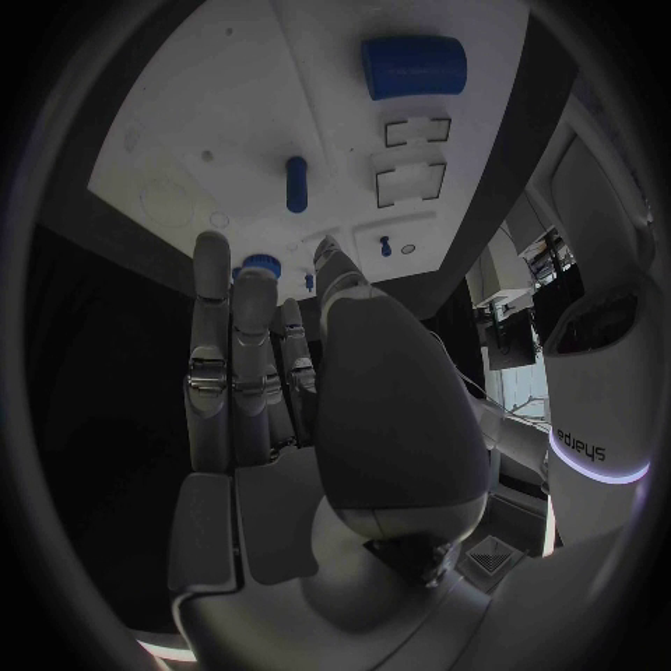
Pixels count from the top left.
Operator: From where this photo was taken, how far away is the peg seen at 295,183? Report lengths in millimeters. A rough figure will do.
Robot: 122 millimeters
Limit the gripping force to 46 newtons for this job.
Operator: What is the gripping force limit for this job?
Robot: The gripping force limit is 46 newtons.
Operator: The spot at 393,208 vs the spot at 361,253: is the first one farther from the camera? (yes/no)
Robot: no
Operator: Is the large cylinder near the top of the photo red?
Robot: No, it is blue.
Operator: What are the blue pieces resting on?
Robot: A white board
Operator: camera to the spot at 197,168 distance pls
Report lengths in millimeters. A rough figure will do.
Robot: 107 millimeters
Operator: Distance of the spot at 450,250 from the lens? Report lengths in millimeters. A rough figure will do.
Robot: 286 millimeters
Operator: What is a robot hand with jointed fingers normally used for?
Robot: It is used to grasp and handle objects.
